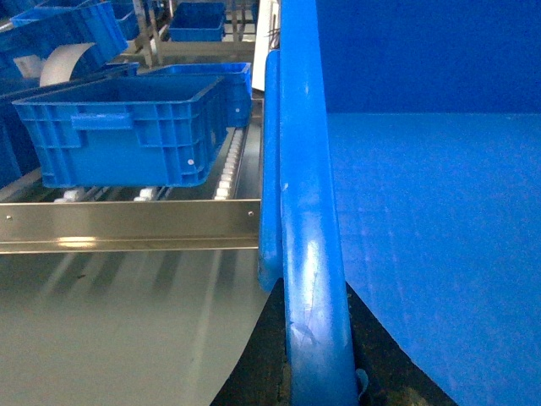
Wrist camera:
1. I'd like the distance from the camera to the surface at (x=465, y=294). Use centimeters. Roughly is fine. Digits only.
24
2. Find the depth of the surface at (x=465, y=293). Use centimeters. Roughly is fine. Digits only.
24
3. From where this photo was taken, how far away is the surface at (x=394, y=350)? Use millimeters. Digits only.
69
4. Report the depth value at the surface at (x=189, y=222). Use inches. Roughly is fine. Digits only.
25
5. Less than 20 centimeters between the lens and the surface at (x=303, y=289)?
yes
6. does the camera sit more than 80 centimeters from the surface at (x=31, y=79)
yes
